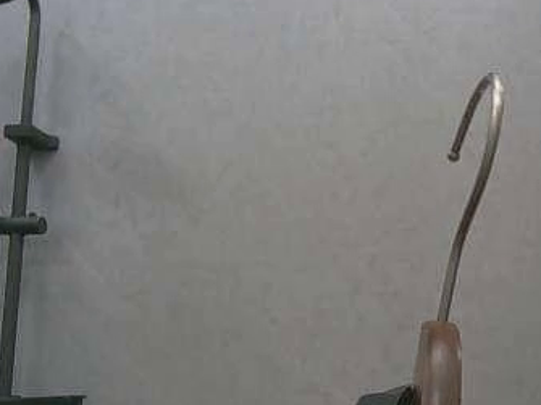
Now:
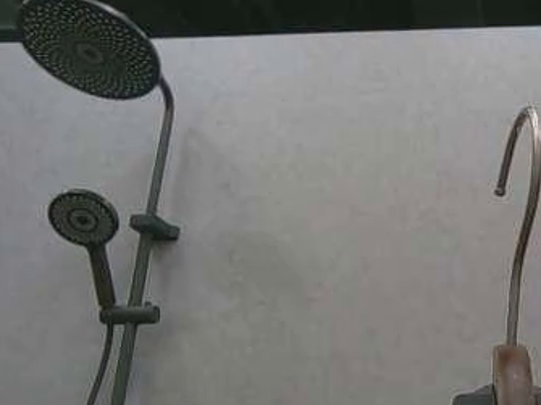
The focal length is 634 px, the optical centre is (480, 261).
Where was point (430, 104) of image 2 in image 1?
[313, 19]
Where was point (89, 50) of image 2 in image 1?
out of view
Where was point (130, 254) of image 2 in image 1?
[7, 163]
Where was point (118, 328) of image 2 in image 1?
[3, 238]
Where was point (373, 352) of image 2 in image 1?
[263, 259]
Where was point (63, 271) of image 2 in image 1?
out of view
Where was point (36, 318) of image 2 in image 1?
out of view
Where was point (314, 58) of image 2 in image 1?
out of view
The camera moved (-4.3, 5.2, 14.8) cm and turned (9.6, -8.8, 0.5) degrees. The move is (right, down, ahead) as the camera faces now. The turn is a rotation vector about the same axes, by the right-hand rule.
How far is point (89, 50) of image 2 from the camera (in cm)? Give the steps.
Match in image 1: out of view, so can't triangulate
Depth by eye ≈ 109.4 cm
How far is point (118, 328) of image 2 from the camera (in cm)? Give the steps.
Match in image 1: (3, 238)
Lens distortion: too large to triangulate
Depth by eye ≈ 128.1 cm
